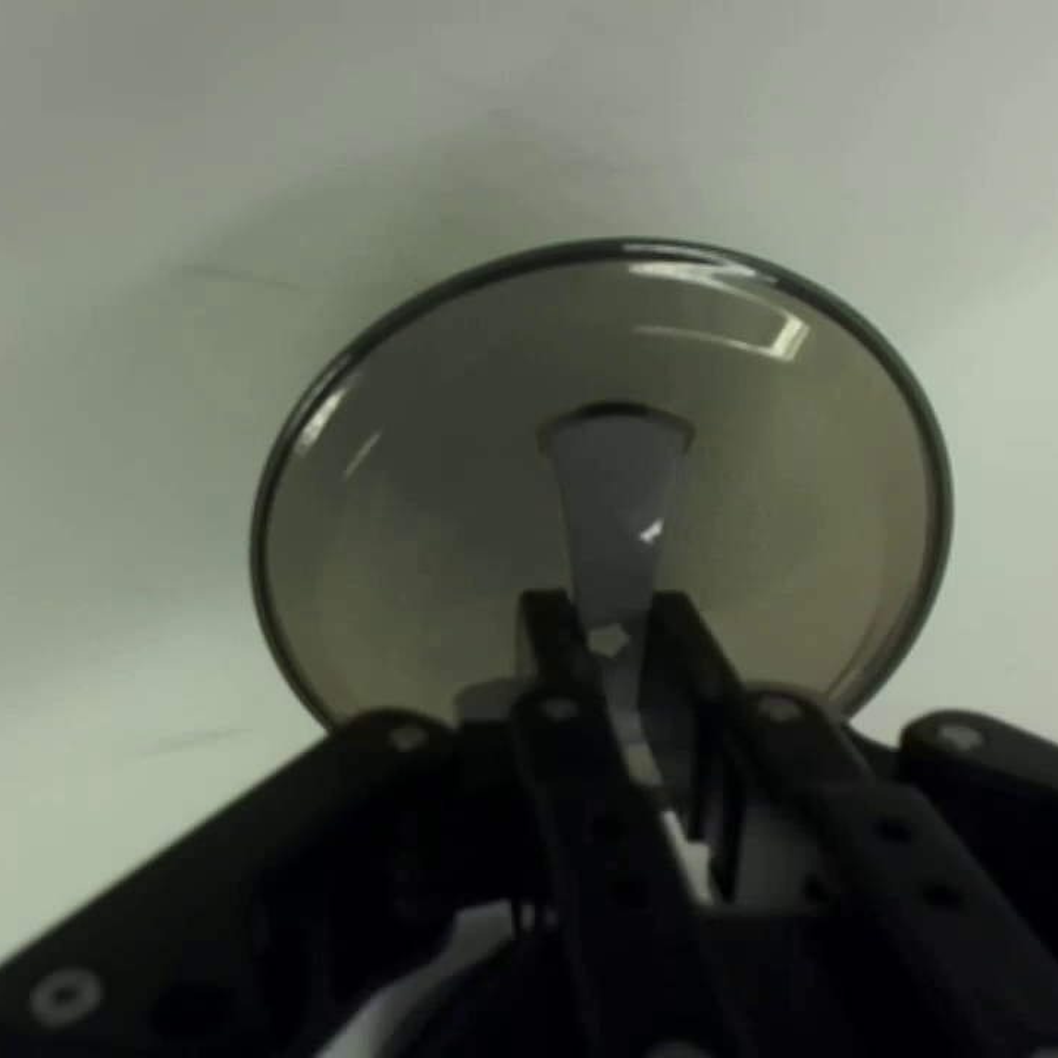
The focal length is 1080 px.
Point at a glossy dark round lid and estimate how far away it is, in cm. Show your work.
Position in the image: (410, 516)
Edges: (261, 487), (946, 472)
Apparent size = sqrt((946 - 261)^2 + (487 - 472)^2) = 685 px
Physical size: about 11.1 cm
Depth = focal length * physical size / apparent size = 1080 * 11.1 / 685 = 17.5 cm
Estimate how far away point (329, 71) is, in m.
0.206
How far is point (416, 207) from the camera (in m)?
0.213
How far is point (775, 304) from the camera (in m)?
0.163
